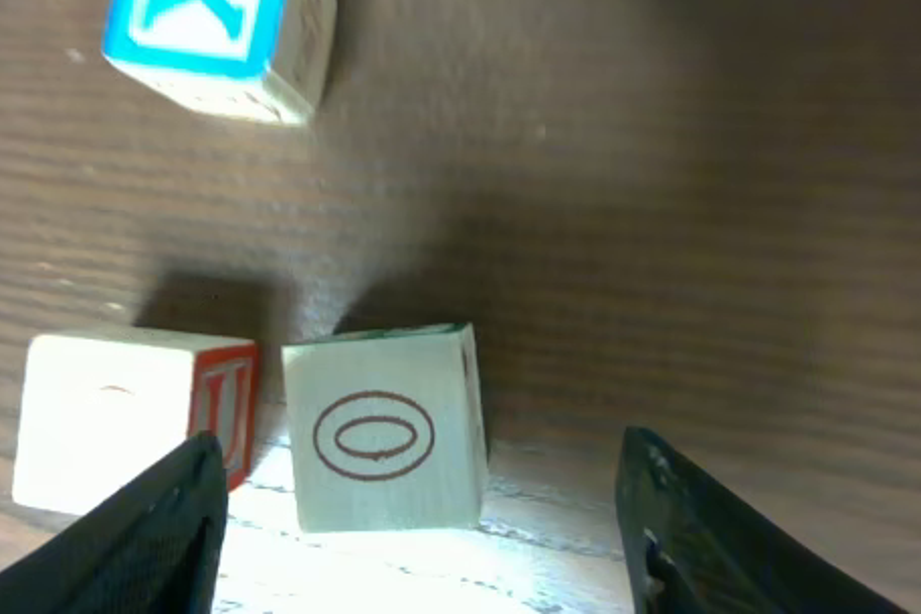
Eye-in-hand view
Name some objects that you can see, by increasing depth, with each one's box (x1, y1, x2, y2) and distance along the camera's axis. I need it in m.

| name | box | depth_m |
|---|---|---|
| wooden toy block | [283, 323, 487, 531] | 0.102 |
| wooden toy block | [12, 327, 257, 515] | 0.110 |

